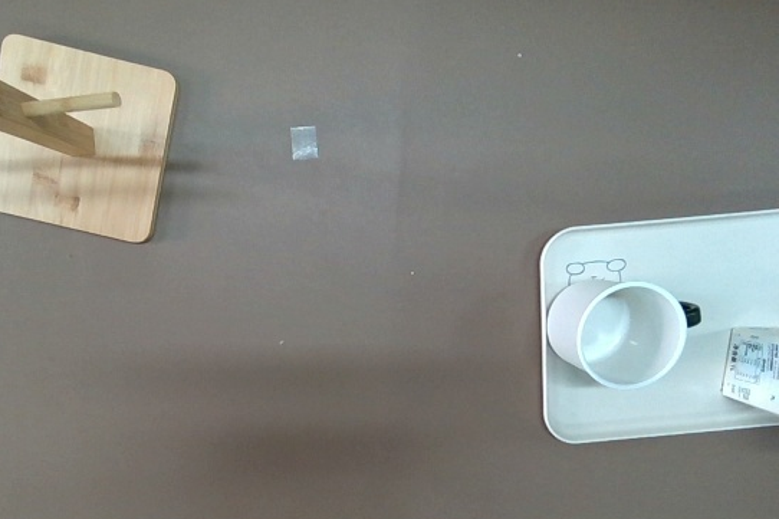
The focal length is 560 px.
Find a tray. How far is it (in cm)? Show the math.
Position in the image: (716, 262)
Opposite edges: (653, 220), (671, 435)
Apparent span = √((671 - 653)² + (435 - 220)²) = 216 px
Actual span ≈ 22.4 cm
Depth = focal length · actual span / apparent span = 560 · 22.4 / 216 = 58.1 cm
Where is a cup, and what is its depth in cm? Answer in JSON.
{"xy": [621, 332], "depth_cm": 56.2}
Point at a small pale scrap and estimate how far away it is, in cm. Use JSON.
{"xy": [305, 147], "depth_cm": 52.8}
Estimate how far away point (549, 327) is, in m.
0.550
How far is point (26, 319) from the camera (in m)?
0.553
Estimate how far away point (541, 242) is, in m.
0.545
